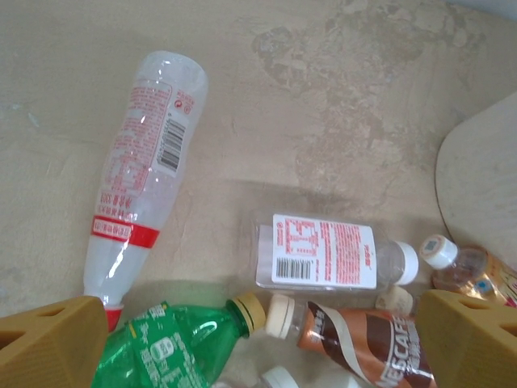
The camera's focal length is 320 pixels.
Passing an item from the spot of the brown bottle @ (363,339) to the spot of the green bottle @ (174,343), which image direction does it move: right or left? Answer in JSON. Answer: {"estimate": "left"}
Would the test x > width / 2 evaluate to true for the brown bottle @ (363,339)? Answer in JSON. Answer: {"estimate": "yes"}
